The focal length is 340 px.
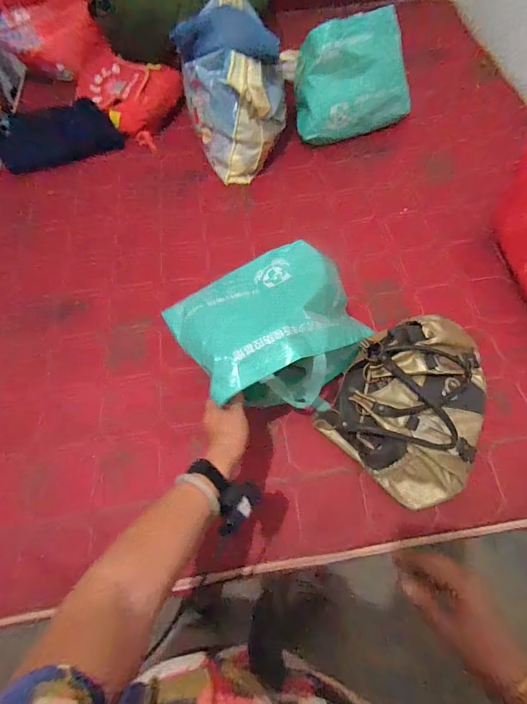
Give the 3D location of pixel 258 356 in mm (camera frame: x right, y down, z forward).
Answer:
(-7, 6, 520)

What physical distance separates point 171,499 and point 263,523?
278 millimetres

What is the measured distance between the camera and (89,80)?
3.811 feet

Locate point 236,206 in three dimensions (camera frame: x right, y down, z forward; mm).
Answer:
(-82, -447, 1011)

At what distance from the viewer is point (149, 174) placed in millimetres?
1080

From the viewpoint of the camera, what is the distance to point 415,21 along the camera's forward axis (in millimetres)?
1199

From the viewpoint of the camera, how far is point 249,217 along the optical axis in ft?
3.237

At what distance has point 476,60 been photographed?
1143mm

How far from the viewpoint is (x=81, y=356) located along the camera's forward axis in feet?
2.771

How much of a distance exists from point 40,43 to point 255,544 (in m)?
1.752

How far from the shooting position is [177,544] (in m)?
0.396

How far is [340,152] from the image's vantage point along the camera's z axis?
1.037 meters

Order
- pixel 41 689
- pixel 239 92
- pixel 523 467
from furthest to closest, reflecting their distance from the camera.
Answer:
pixel 239 92 > pixel 523 467 > pixel 41 689

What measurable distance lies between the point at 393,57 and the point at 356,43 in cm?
13.0

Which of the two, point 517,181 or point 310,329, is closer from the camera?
point 310,329

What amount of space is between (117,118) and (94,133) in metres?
0.092

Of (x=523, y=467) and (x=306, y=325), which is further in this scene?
(x=523, y=467)

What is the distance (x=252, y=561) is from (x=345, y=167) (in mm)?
1034

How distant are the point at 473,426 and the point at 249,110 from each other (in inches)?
36.62

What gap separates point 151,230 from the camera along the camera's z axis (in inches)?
38.43

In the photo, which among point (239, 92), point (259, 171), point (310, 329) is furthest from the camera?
point (259, 171)

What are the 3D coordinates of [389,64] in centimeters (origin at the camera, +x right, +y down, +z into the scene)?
(35.6, -81.1, 90.5)
